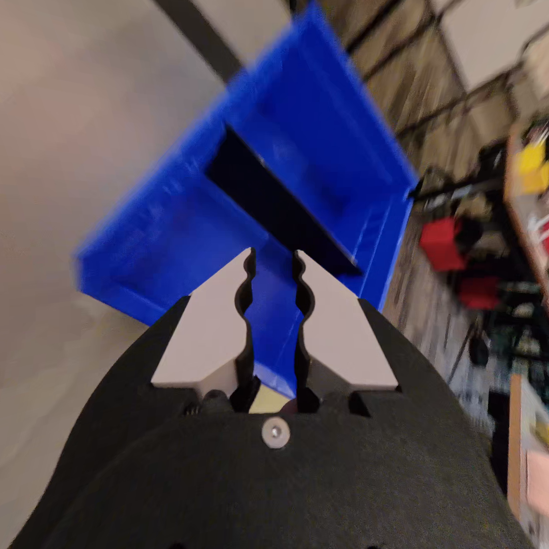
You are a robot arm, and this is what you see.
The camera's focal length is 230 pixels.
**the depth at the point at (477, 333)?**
Roughly 2909 mm.

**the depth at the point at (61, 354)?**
Roughly 171 mm.

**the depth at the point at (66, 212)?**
Roughly 178 mm.

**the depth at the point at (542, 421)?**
Roughly 1135 mm.

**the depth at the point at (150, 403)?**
Roughly 58 mm.

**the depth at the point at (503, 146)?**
Roughly 2051 mm.

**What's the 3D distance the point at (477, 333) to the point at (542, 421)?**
The distance is about 2166 mm.

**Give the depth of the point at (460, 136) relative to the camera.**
It's about 3170 mm away.

